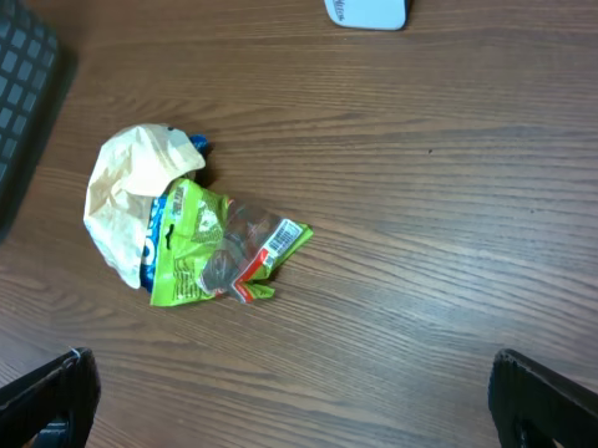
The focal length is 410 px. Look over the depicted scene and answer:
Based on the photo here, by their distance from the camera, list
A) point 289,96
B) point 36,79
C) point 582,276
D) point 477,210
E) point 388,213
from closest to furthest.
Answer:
point 582,276, point 477,210, point 388,213, point 289,96, point 36,79

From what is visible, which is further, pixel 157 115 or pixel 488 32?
pixel 157 115

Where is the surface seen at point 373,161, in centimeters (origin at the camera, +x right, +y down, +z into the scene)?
(7.6, -6.5, 41.6)

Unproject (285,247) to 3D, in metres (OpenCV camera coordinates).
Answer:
(-0.013, 0.023, 0.412)

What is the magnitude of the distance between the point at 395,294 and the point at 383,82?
22.3 cm

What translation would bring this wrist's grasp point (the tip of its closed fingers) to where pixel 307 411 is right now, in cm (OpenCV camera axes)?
(1.0, 14.5, 29.1)

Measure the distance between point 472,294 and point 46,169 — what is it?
0.614m

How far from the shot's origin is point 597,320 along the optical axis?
319mm

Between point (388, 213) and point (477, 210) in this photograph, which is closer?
point (477, 210)

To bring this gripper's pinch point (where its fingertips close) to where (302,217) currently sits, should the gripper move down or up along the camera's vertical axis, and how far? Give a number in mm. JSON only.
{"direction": "up", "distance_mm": 42}

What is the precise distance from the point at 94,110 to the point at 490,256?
22.49 inches

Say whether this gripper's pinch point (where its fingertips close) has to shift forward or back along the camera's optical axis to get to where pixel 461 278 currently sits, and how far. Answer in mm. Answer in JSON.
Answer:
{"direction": "forward", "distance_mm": 267}

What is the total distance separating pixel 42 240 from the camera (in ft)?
1.895

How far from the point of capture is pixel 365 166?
41.8cm

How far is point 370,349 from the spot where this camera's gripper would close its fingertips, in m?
0.302

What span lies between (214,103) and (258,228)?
196 mm

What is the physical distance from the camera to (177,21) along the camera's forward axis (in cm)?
57.3

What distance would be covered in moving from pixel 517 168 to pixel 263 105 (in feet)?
0.929

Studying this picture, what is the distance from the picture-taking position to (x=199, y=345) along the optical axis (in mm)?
444

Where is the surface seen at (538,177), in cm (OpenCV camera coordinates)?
(21.1, -4.1, 35.6)

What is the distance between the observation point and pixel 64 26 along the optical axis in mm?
676

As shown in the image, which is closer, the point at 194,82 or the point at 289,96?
the point at 289,96

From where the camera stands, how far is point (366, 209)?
40.7cm

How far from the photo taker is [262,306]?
0.427 m

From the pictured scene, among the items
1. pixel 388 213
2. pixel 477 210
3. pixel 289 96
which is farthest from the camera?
pixel 289 96

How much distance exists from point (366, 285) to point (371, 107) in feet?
0.616

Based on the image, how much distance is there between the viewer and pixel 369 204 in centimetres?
40.8
